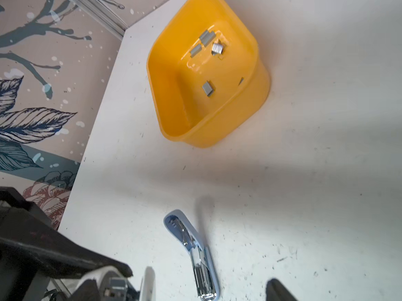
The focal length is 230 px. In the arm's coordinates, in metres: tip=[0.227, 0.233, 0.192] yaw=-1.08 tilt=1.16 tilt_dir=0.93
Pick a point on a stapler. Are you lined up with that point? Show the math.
Stapler: at (125, 299)
Where the gripper would land if it went straight down: (317, 292)
Gap right in the picture ~ -0.043 m
Gap up in the picture ~ -0.004 m
Picture right, in the arm's axes = (cos(yaw), sin(yaw)) = (cos(-1.08), sin(-1.08)) = (0.471, -0.882)
Picture up, in the arm's axes = (-sin(yaw), cos(yaw)) = (0.882, 0.471)
Move = gap right * picture right + gap up * picture up = -0.043 * (0.471, -0.882) + (-0.004) * (0.882, 0.471) = (-0.024, 0.036) m
Goal = tip + move = (0.227, 0.233) + (-0.024, 0.036) = (0.203, 0.269) m
Length of the move = sqrt((-0.024)**2 + 0.036**2) = 0.043 m
Lined up (within 0.02 m)? 0.043 >= 0.02, so no
